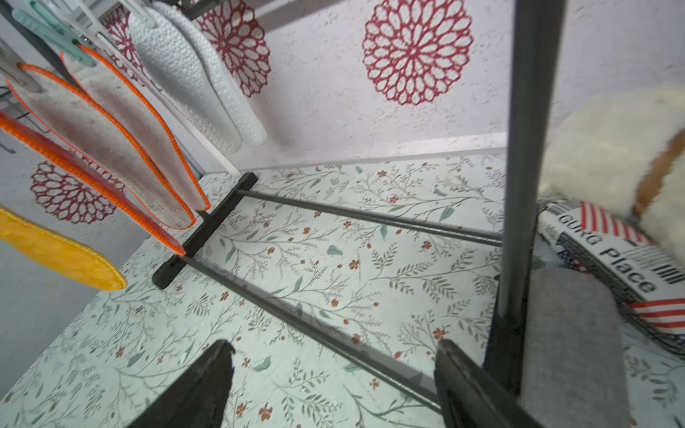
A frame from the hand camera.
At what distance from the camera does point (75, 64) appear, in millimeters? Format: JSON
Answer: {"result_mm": 283}
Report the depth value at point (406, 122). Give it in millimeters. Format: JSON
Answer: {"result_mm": 506}
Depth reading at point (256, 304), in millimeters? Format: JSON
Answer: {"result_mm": 380}
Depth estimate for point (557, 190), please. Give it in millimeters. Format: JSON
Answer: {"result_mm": 314}
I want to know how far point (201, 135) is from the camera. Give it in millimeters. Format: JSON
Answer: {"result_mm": 435}
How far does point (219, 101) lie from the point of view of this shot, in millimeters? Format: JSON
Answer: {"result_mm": 396}
